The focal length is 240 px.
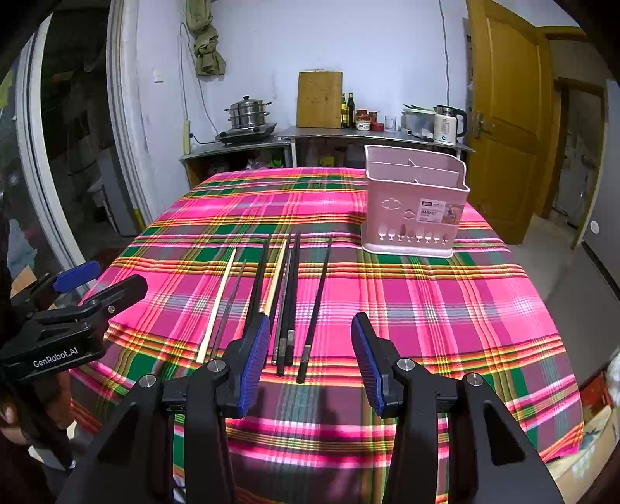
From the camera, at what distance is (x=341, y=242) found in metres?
0.365

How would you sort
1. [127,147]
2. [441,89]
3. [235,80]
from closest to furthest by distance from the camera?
1. [127,147]
2. [441,89]
3. [235,80]

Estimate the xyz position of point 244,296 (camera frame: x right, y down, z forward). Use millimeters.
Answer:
(-80, 44, 287)

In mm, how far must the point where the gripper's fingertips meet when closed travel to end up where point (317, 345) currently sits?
109

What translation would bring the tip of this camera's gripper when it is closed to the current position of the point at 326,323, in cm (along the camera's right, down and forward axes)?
(1.8, 3.0, 11.8)

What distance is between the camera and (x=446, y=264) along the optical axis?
30.8 centimetres

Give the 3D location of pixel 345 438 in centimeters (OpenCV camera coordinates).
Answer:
(3.0, 14.2, 15.1)

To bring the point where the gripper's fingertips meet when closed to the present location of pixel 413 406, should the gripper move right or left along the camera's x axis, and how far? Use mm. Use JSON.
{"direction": "right", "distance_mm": 30}

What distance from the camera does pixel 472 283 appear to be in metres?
0.273

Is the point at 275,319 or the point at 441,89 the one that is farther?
the point at 441,89

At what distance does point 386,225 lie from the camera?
1.040ft

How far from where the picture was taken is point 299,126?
1.548m

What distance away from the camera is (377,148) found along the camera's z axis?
0.336 m

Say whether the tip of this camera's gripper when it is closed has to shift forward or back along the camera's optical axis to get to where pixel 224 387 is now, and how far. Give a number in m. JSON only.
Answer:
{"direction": "back", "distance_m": 0.060}

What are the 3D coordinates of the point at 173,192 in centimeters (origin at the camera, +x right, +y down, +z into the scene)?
(-87.4, -44.3, 132.6)

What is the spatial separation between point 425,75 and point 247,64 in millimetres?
1312

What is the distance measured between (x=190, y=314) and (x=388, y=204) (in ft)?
0.954

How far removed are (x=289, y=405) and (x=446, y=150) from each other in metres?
1.681

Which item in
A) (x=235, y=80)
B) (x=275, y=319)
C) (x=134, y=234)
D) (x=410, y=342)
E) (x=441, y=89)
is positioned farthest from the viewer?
(x=134, y=234)

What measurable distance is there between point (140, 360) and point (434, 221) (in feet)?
1.365

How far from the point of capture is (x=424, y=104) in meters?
1.325

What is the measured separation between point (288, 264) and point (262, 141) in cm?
121.0

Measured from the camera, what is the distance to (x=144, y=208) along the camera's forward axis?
1209mm

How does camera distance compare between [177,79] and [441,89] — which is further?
[441,89]

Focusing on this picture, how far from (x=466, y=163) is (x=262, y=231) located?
59.19 inches

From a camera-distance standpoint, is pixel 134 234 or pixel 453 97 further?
pixel 134 234

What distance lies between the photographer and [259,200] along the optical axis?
1.694ft
